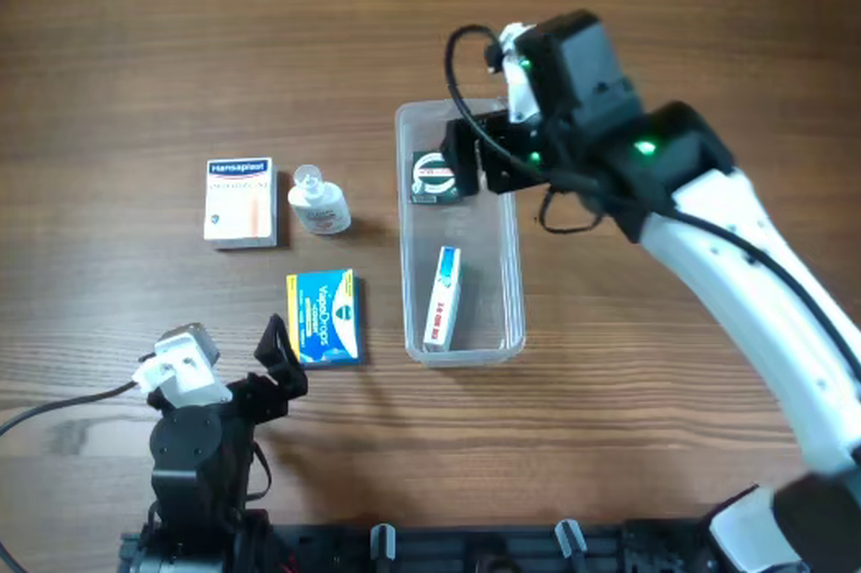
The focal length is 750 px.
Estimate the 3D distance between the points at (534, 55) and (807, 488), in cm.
32.4
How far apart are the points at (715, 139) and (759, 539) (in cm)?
32.7
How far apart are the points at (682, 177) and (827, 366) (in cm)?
13.8
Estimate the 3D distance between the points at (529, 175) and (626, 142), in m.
0.162
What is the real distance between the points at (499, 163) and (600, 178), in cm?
16.1
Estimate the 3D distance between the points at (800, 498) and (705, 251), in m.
0.155
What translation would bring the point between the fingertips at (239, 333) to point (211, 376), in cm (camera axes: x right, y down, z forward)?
-0.5, 3.5, -7.4
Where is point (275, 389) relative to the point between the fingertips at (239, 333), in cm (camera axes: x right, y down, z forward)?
5.1, 5.1, -5.2
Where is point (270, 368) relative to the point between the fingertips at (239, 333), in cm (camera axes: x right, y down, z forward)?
5.0, 2.8, -6.9
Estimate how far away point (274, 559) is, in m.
0.721
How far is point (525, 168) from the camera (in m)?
0.623
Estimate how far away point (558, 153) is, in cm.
56.5
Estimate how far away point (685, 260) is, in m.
0.469
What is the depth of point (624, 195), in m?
0.482
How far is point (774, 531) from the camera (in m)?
0.558
